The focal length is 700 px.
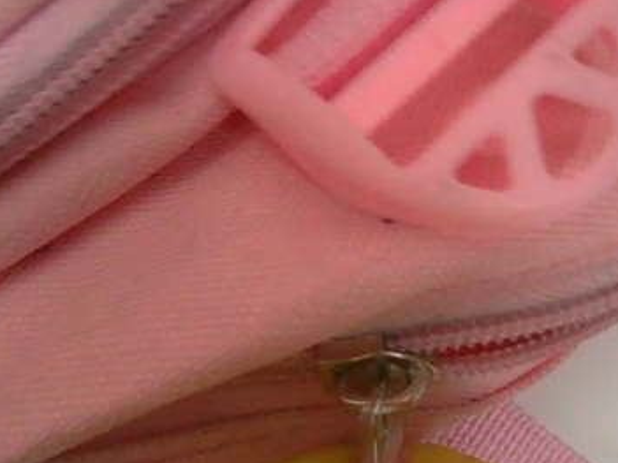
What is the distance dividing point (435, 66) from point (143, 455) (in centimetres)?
6.3

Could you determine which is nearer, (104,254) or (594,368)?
(104,254)

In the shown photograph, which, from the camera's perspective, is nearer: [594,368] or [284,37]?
[284,37]

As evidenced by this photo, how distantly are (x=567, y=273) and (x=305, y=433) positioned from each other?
0.140ft

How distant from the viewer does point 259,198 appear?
0.069 m

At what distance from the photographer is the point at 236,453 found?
0.094 m

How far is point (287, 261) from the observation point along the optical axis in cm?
6.7

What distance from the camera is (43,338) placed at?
0.069 meters

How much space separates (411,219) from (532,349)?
32 millimetres

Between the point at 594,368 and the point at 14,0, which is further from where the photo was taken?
the point at 594,368

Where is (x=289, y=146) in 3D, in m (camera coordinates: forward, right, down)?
(0.065, -0.002, -0.008)

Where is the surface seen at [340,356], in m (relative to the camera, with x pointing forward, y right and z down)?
(0.082, 0.004, 0.015)

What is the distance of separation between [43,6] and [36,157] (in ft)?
0.045

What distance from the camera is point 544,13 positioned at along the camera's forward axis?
61 mm

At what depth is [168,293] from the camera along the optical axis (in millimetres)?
69

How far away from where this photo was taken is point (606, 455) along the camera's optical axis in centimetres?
10.8

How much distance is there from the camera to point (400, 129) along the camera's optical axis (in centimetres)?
6.0

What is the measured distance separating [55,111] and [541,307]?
0.174 ft

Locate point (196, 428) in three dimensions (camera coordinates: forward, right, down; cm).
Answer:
(9.2, -1.4, 2.5)

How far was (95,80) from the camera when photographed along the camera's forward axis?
0.067 metres
